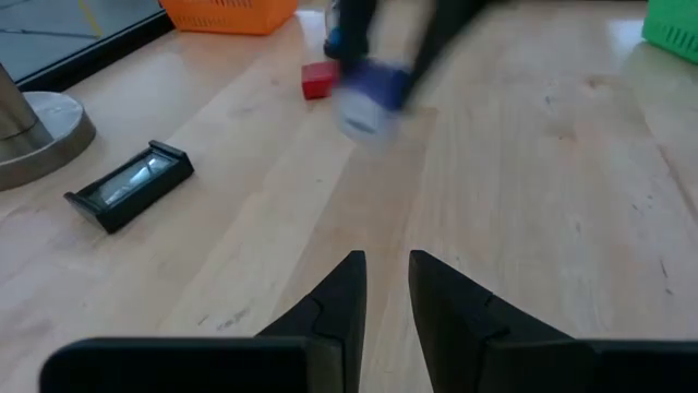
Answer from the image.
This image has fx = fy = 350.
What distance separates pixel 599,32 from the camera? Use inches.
13.7 inches
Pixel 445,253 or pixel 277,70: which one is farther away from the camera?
Pixel 277,70
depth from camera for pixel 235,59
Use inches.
14.2 inches
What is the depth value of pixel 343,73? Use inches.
6.8 inches
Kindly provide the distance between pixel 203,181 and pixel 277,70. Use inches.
6.3 inches
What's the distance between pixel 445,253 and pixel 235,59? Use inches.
11.9 inches
